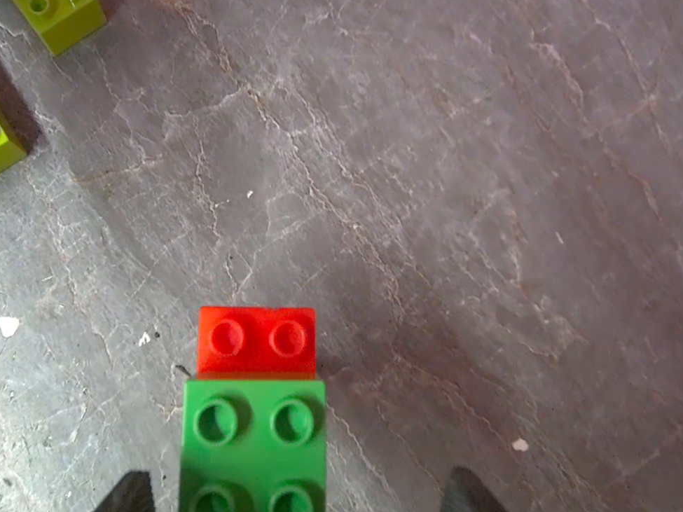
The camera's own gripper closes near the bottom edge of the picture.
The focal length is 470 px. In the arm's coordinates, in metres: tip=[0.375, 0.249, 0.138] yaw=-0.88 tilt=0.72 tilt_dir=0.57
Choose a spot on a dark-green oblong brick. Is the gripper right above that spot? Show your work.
Dark-green oblong brick: at (253, 501)
Spot straight below the gripper: (293, 499)
Gap right in the picture ≈ -0.008 m
Gap up in the picture ≈ -0.001 m
Picture right, in the arm's axes = (cos(yaw), sin(yaw)) = (cos(-0.88), sin(-0.88)) = (0.637, -0.771)
Picture up, in the arm's axes = (-sin(yaw), cos(yaw)) = (0.771, 0.637)
Move = gap right × picture right + gap up × picture up = -0.008 × (0.637, -0.771) + (-0.001) × (0.771, 0.637) = (-0.006, 0.006) m
Goal = tip + move = (0.375, 0.249) + (-0.006, 0.006) = (0.369, 0.255) m
Distance to move = √((-0.006)² + 0.006²) = 0.008 m
Lined up (within 0.02 m)? 0.008 < 0.02, so yes
